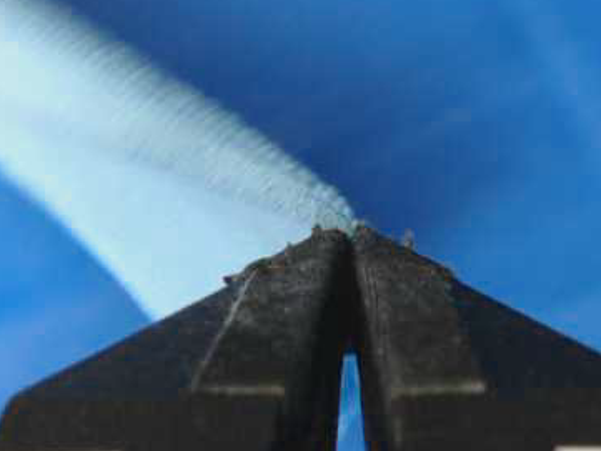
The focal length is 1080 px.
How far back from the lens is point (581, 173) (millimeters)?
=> 319 millimeters.
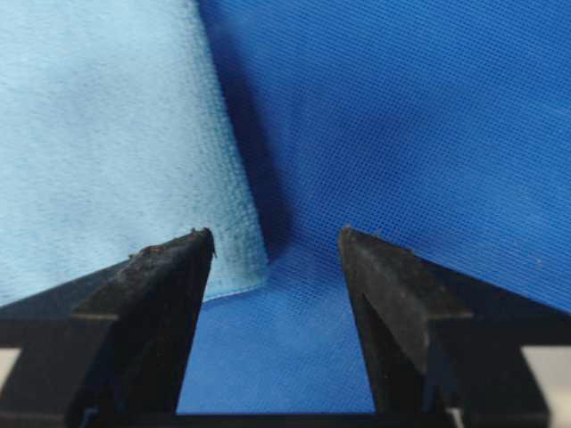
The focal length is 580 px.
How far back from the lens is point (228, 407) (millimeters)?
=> 192 millimeters.
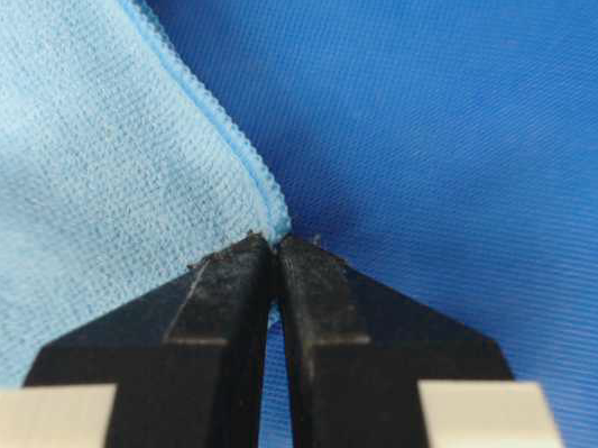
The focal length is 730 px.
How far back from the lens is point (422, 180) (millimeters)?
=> 172 millimeters.
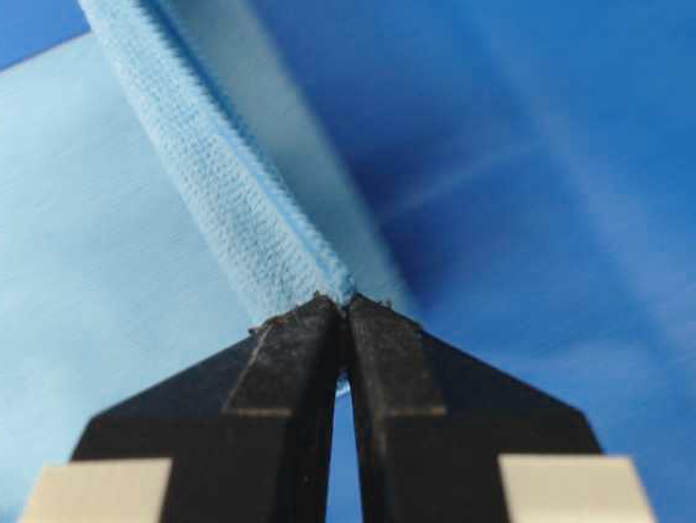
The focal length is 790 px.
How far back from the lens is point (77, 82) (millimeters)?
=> 247 millimeters.
